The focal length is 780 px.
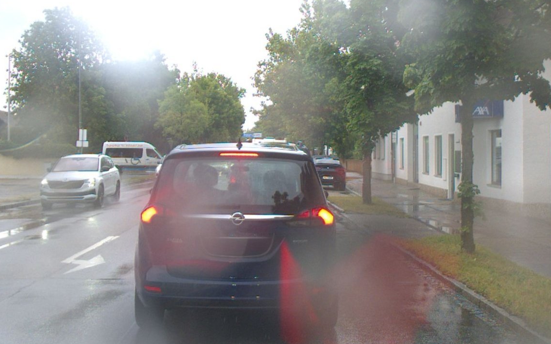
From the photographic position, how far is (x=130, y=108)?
52682 mm

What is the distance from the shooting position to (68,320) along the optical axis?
242 inches

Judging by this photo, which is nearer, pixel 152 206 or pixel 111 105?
pixel 152 206

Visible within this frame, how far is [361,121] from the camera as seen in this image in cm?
2327

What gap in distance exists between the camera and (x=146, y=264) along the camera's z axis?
6269 mm

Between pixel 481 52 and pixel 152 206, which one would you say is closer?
pixel 152 206

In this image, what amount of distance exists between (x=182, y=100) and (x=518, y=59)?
60566 millimetres

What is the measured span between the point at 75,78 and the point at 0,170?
10.8m

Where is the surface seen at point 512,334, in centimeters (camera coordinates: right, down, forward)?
(215, 140, 706)

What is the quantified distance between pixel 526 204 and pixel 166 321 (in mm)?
15945

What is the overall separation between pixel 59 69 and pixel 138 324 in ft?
160

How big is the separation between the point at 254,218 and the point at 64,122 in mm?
45780

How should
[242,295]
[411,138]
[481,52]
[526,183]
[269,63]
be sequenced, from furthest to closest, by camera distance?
[269,63] > [411,138] > [526,183] > [481,52] > [242,295]

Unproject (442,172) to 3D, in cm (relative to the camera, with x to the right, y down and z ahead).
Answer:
(704, 0, 3278)

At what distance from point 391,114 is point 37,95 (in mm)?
34770

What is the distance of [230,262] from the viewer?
20.5ft

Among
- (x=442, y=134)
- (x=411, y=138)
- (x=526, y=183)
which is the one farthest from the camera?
(x=411, y=138)

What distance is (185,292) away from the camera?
6.20 meters

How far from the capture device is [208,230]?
6280 mm

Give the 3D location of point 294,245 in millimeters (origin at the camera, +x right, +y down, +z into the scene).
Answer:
(151, 565, 6282)

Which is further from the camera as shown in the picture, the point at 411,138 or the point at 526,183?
the point at 411,138

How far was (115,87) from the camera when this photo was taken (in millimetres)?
51709

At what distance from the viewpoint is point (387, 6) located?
75.8 ft
